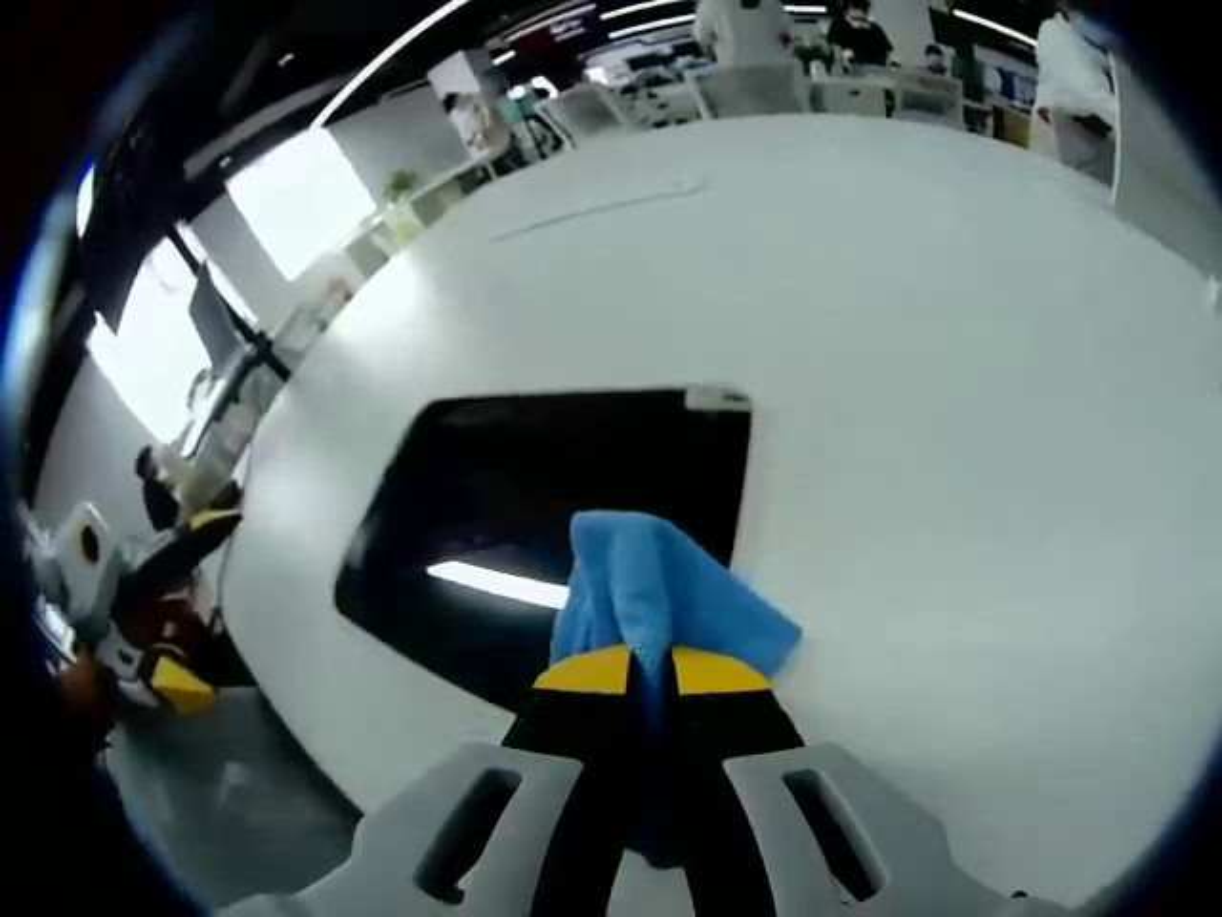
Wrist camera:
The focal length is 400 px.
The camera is 145 mm above the tabletop.
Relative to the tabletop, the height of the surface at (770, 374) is 0 mm.
